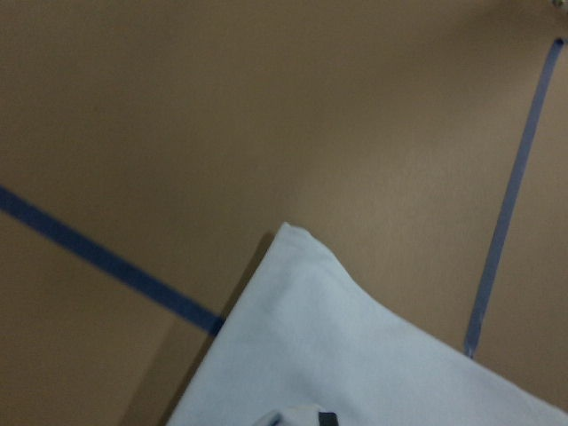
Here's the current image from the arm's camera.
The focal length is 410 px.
Prompt: How far away from the viewer does pixel (304,374) sit? Tell me briefly.
Response: I'd estimate 0.214m.

Prompt: Need the closer of pixel (162,219) and pixel (449,121) to the camera. Tell me briefly.
Response: Pixel (162,219).

Prompt: Which one is closer up, pixel (488,93) or pixel (291,153)? Tell me briefly.
Response: Pixel (291,153) is closest.

Prompt: Tell me the distance between the camera and pixel (505,290). Tell me briefly.
Response: Estimated at 0.272m.

